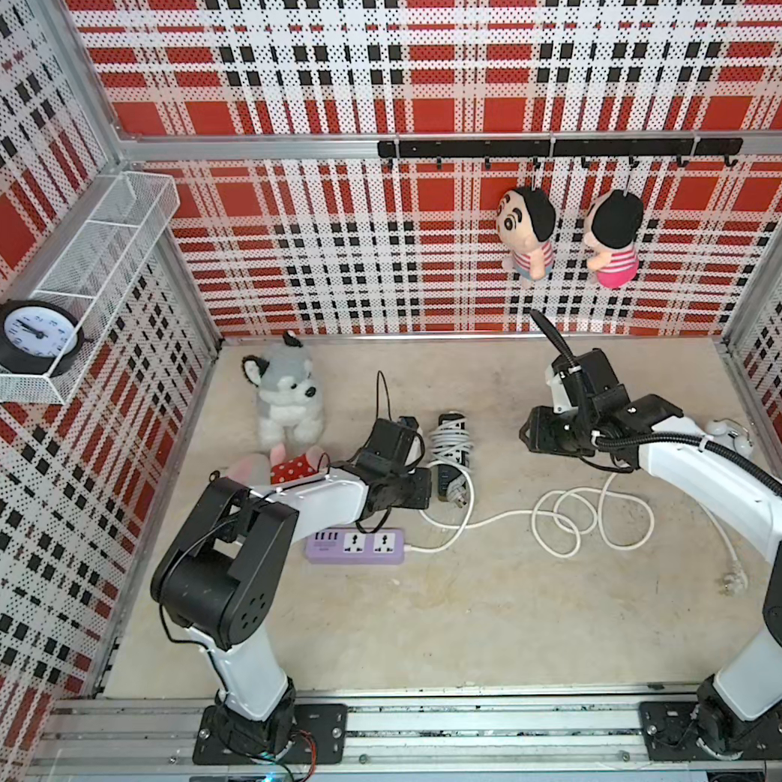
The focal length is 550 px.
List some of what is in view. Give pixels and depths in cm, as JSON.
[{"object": "white wire mesh shelf", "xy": [118, 224], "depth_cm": 80.2}, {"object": "hanging doll pink shirt", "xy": [610, 246], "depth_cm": 98.5}, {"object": "aluminium base rail", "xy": [412, 758], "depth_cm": 74.1}, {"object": "hanging doll striped shirt", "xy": [525, 217], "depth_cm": 92.9}, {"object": "black hook rail", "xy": [634, 148], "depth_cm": 90.9}, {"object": "black alarm clock", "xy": [43, 337], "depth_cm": 65.4}]
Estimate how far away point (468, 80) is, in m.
0.855
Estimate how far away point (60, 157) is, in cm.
80.7
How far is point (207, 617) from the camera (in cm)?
47.5
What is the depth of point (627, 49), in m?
0.821
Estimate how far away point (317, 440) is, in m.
1.056
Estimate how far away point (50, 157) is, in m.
0.783
